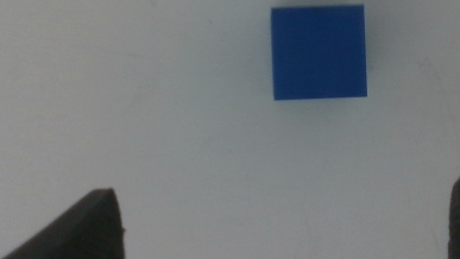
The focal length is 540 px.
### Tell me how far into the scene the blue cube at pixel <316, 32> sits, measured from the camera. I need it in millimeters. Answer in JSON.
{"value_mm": 282}

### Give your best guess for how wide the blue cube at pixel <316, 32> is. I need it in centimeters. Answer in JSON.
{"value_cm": 4.8}

